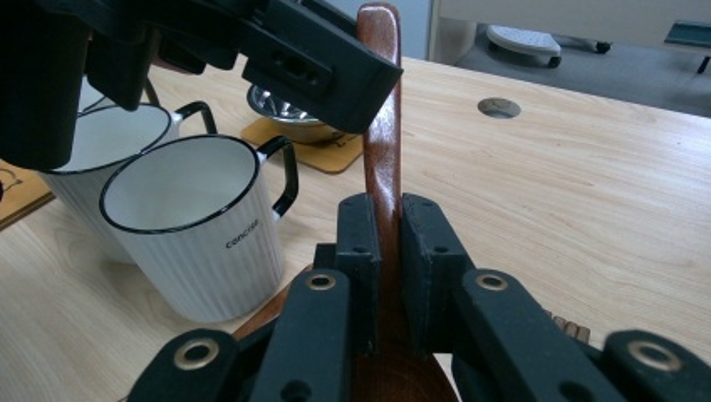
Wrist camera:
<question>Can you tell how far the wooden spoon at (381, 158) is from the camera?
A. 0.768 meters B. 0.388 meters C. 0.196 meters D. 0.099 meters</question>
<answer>D</answer>
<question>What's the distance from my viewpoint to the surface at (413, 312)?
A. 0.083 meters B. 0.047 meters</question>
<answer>A</answer>
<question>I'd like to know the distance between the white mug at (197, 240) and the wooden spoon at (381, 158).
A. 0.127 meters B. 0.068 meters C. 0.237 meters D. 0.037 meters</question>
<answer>A</answer>
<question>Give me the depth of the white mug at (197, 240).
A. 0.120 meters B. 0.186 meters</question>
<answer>B</answer>
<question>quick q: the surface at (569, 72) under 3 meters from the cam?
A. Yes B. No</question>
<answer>A</answer>
